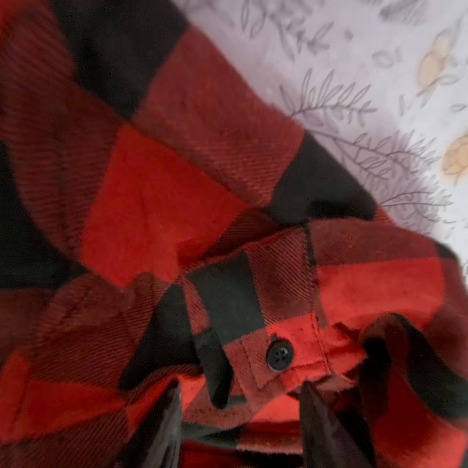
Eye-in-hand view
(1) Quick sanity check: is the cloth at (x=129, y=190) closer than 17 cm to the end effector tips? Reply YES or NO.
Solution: YES
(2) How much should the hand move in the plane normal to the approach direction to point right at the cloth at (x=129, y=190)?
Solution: 3.0 cm to the left and 6.8 cm up
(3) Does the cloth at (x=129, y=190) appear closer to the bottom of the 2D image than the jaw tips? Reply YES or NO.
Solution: NO
